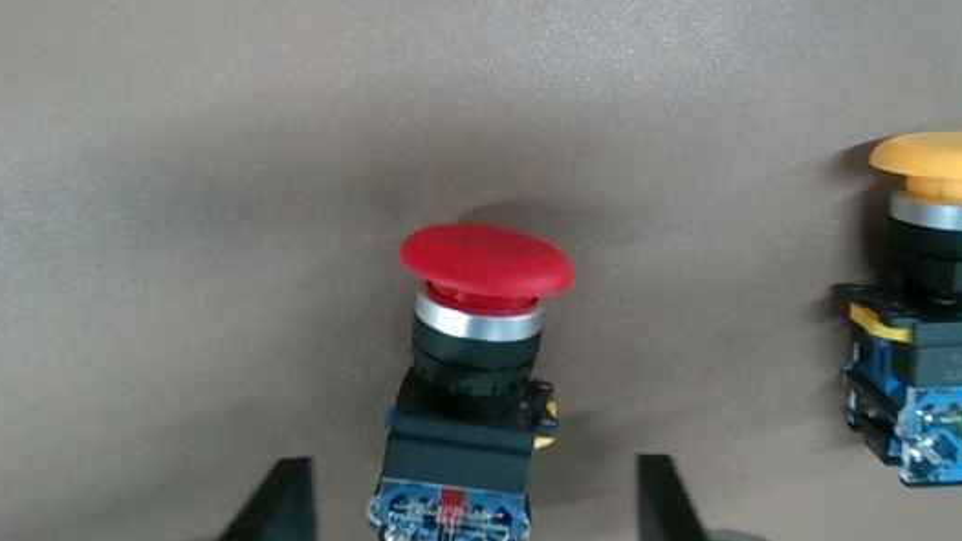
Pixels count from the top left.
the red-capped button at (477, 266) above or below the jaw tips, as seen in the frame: above
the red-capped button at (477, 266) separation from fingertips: 2.1 inches
